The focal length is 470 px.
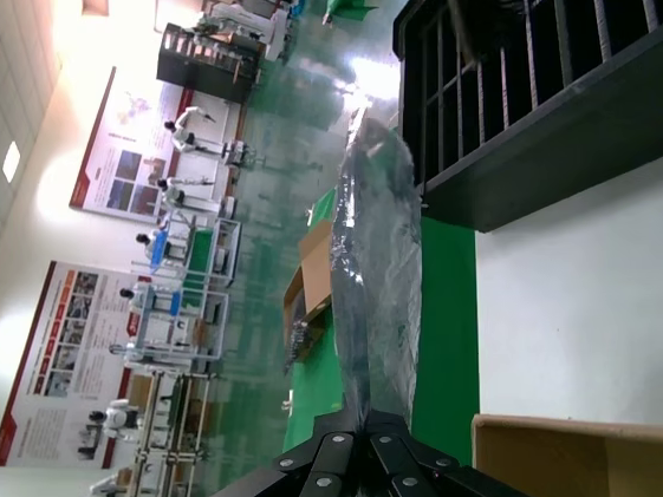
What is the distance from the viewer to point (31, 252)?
6647 mm

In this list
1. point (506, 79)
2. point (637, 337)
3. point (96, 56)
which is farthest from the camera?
point (96, 56)

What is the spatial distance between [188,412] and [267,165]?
3.358 meters

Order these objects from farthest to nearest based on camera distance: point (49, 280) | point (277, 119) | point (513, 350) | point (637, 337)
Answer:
point (49, 280) > point (277, 119) > point (513, 350) > point (637, 337)

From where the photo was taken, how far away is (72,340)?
6.698 meters

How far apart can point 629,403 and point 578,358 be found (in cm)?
6.7

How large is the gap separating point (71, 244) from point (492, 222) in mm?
7446

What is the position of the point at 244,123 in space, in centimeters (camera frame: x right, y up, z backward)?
(-154.6, 222.1, -820.0)

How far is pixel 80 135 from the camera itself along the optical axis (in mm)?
7171

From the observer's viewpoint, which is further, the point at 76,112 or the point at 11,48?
the point at 76,112

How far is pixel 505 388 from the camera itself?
0.572m

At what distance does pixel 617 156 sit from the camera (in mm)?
448

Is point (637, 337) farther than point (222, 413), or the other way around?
point (222, 413)

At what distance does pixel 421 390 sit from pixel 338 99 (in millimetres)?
3324

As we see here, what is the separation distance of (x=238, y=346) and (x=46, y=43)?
16.904 feet

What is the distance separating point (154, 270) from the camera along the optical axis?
6049mm

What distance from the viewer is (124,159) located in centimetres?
733.2

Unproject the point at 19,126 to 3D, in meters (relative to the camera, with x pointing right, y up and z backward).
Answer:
(-4.267, 1.665, -6.310)

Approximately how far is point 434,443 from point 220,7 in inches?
258.58

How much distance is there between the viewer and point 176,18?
25.132 feet

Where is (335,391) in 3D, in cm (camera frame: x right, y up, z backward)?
(0.9, -33.1, -107.9)

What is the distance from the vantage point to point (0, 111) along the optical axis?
226.38 inches

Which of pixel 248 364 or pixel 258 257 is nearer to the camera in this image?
pixel 248 364
